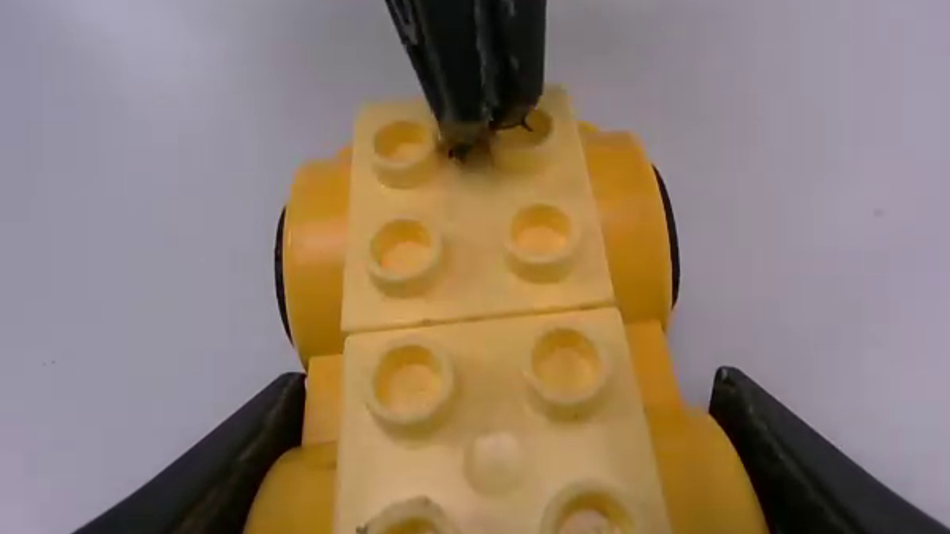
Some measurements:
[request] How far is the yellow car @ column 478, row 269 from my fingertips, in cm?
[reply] 2.9
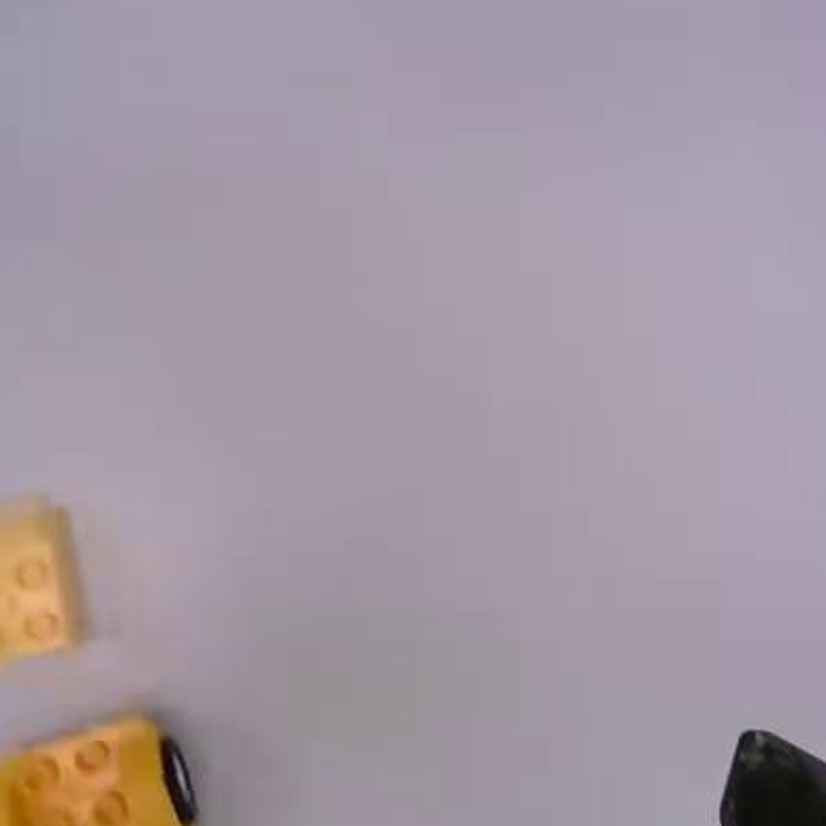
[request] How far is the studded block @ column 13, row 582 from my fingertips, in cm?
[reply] 17.3
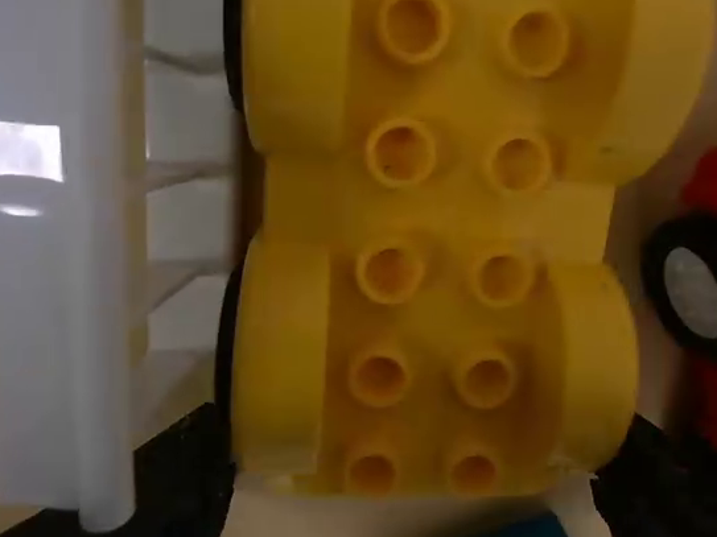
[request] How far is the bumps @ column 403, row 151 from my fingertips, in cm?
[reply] 5.4
